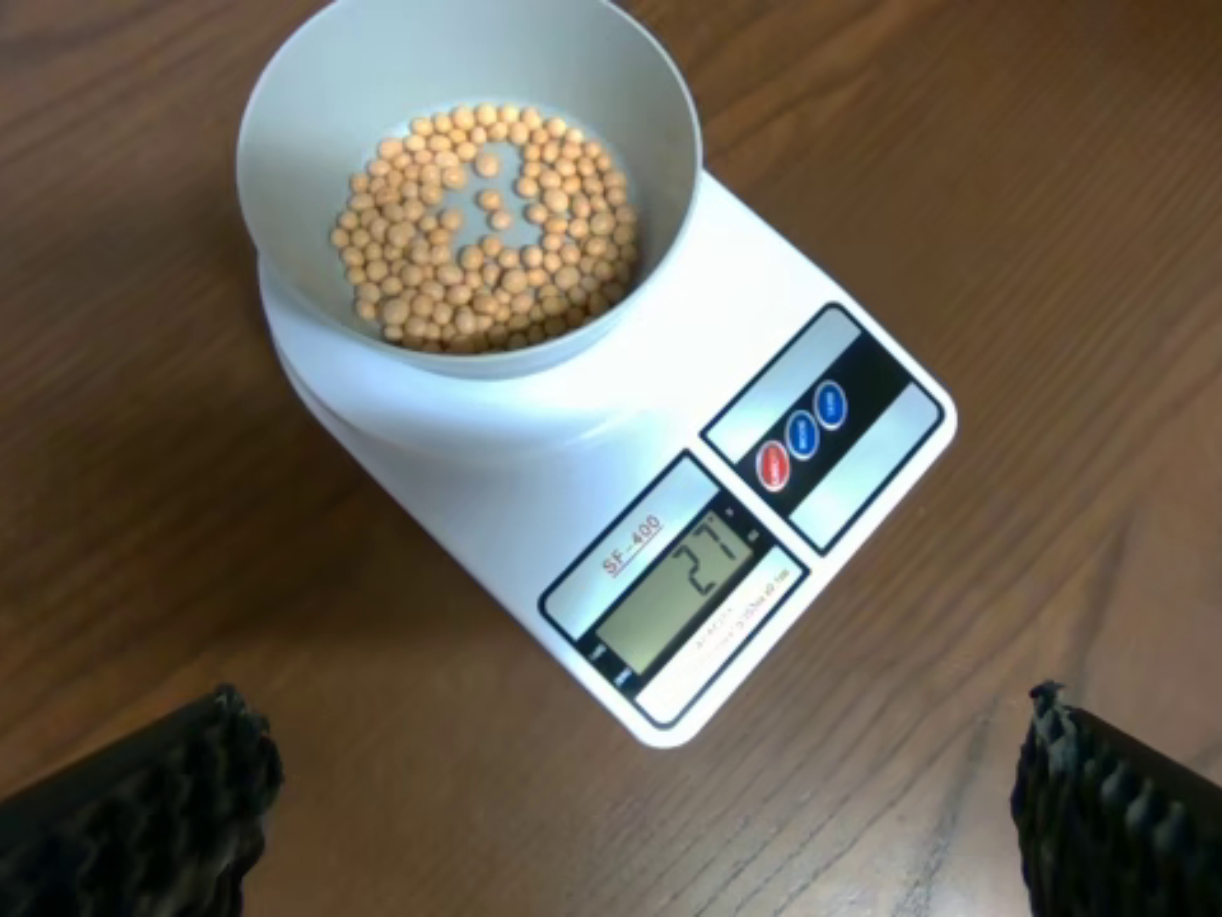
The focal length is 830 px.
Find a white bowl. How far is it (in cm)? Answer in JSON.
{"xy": [383, 62], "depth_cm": 23.9}
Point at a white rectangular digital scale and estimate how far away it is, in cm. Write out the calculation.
Position in the image: (655, 485)
Edge pixels: (438, 542), (755, 214)
Apparent span = sqrt((755 - 438)**2 + (542 - 214)**2) = 456 px
True span ~ 15.2 cm
Depth = focal length * true span / apparent span = 830 * 15.2 / 456 = 27.7 cm
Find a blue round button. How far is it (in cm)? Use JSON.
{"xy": [831, 406], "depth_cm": 27.3}
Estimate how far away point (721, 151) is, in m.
0.318
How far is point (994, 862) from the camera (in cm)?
25.5
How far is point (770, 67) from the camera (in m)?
0.331
